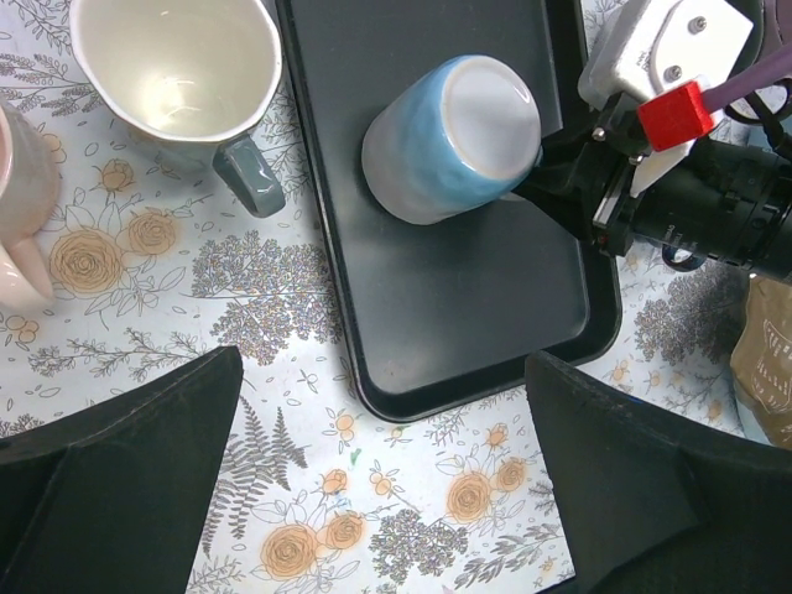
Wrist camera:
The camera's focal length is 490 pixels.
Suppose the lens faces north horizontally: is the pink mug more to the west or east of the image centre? west
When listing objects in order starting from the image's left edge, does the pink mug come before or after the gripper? before
